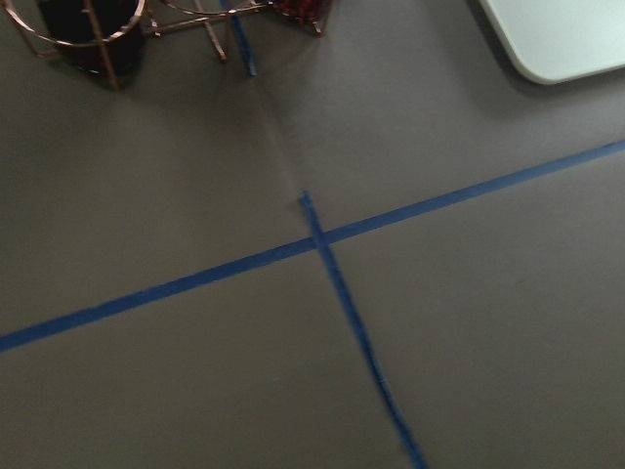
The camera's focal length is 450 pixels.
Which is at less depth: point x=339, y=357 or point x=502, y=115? Point x=339, y=357, it seems.
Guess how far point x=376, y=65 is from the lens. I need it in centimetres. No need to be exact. That's 40 cm.
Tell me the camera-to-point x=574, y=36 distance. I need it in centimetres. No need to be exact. 42 cm.
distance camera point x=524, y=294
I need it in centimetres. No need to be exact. Approximately 34 cm.
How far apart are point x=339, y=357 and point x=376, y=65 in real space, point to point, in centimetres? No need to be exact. They're about 25 cm apart.
